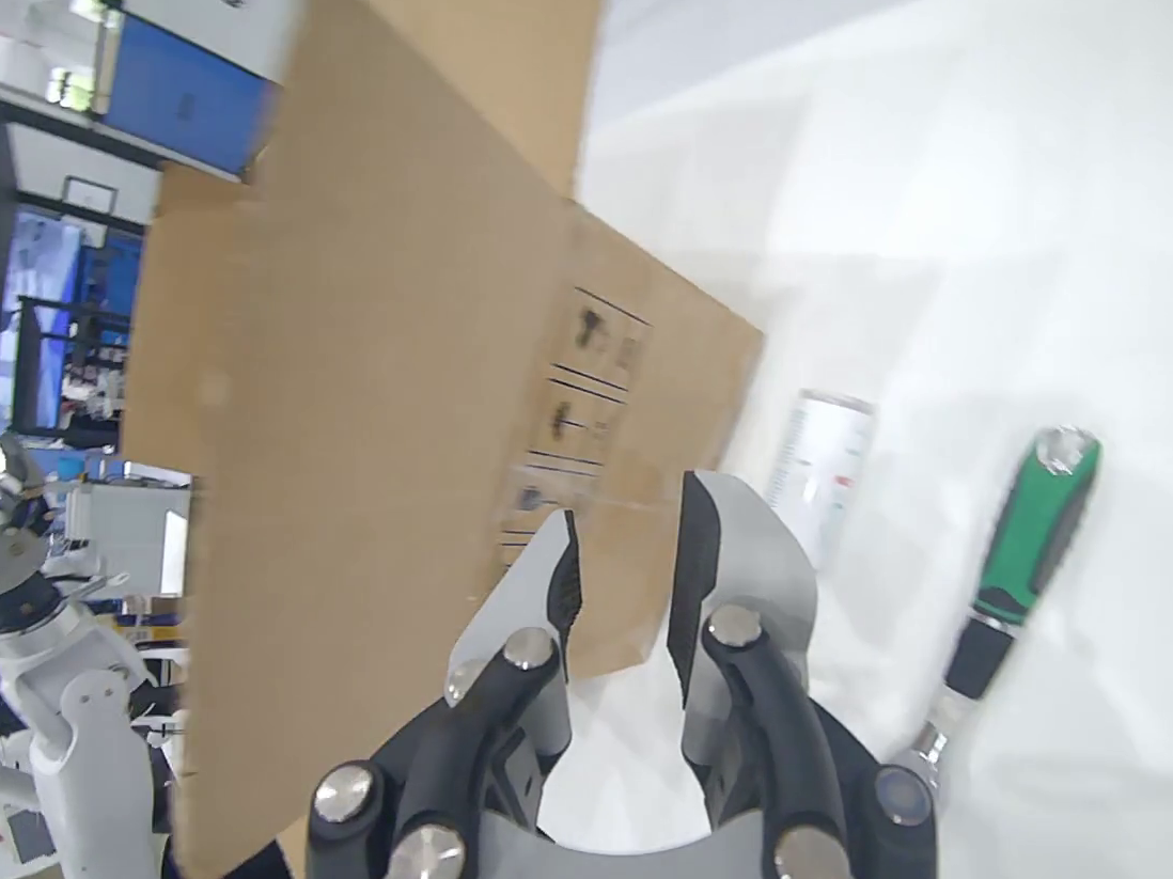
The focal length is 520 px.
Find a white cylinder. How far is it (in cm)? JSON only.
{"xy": [825, 459], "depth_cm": 26.3}
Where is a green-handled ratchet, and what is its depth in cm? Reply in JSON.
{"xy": [1030, 522], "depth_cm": 21.1}
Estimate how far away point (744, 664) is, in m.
0.078
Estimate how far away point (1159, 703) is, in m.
0.195
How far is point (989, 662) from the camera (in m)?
0.223
